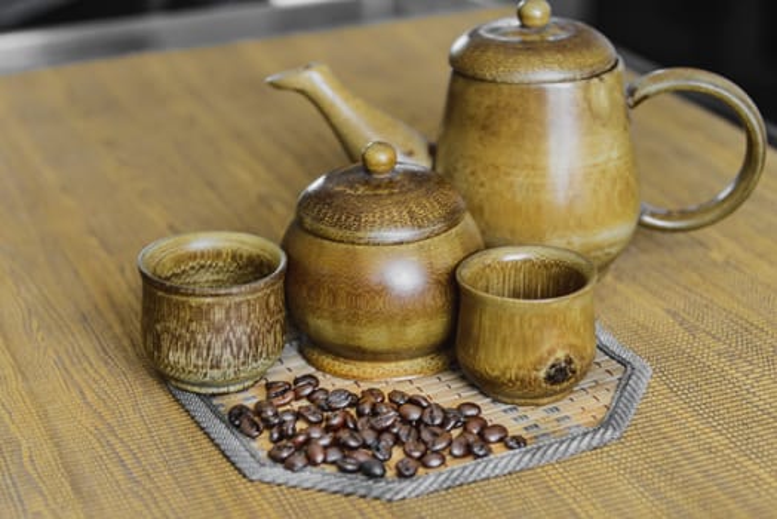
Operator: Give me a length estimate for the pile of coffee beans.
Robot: 4.7 in
